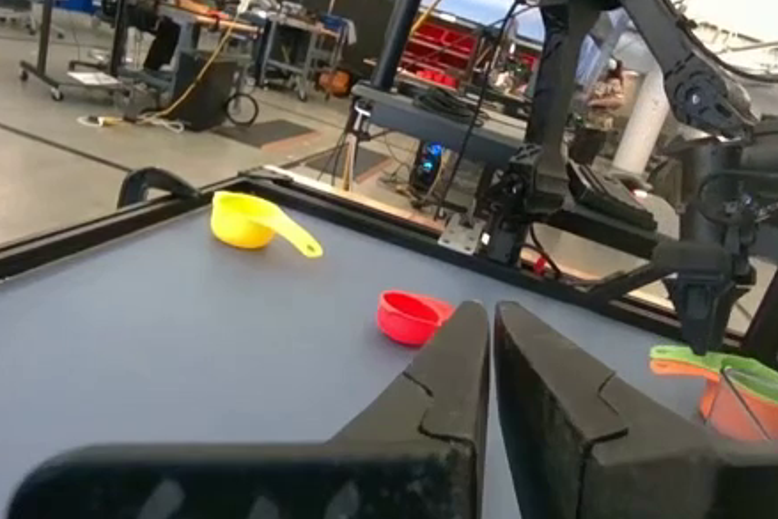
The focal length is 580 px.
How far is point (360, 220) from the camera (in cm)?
79.1
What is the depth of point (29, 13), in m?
5.239
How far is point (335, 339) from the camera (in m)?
0.496
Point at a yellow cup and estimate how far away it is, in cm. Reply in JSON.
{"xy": [250, 220], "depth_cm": 60.8}
